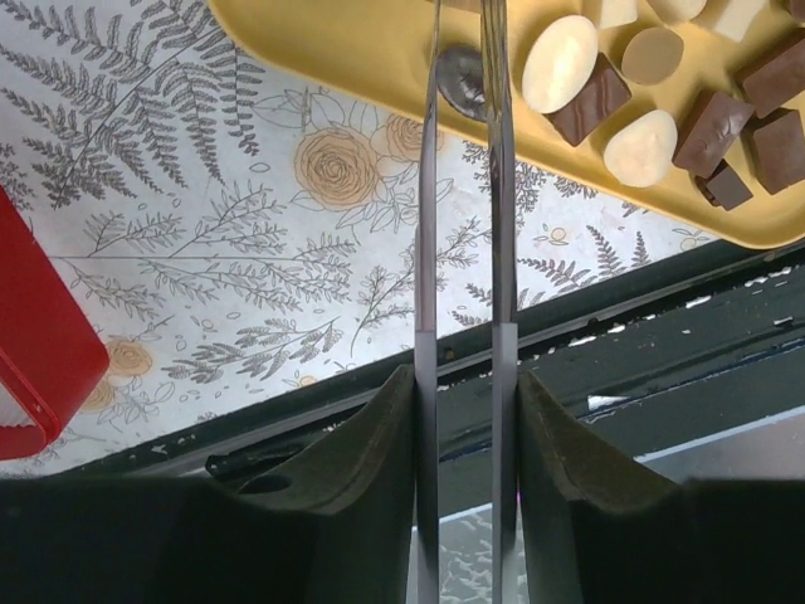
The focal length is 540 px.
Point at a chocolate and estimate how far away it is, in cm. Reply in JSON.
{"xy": [795, 63], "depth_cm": 22.7}
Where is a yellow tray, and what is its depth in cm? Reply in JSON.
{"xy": [347, 43], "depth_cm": 22.4}
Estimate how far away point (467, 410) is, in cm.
35.4
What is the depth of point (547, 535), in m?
0.085
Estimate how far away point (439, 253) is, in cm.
28.7
